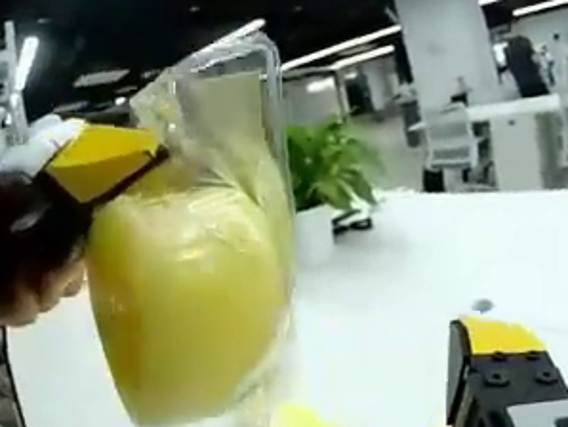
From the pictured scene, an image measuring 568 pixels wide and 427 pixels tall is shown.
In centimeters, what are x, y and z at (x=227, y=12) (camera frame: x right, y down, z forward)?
(-62.7, -243.8, 443.3)

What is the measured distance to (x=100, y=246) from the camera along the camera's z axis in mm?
117

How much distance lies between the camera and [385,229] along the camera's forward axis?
1011 mm

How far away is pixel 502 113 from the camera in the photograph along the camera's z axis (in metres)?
2.704

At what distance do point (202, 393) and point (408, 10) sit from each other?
595.9cm

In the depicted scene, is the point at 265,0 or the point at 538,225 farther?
the point at 265,0

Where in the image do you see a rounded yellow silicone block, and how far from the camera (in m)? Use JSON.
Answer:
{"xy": [187, 292], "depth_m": 0.099}

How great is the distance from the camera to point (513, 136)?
8.805 feet

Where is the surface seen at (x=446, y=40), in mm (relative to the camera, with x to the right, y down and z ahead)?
(2340, -2238, 4875)

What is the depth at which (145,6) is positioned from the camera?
146.74 inches

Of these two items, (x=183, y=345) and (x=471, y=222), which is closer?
(x=183, y=345)

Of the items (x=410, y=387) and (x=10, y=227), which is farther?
(x=410, y=387)

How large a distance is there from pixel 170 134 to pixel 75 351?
2.214 feet

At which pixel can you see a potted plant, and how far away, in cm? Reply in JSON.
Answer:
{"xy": [328, 168], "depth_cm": 81.9}

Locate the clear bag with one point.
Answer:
(223,111)

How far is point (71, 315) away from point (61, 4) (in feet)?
11.922

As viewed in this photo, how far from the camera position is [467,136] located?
3.184 meters

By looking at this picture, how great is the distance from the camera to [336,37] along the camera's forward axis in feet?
17.404

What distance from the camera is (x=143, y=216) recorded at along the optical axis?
0.111 metres
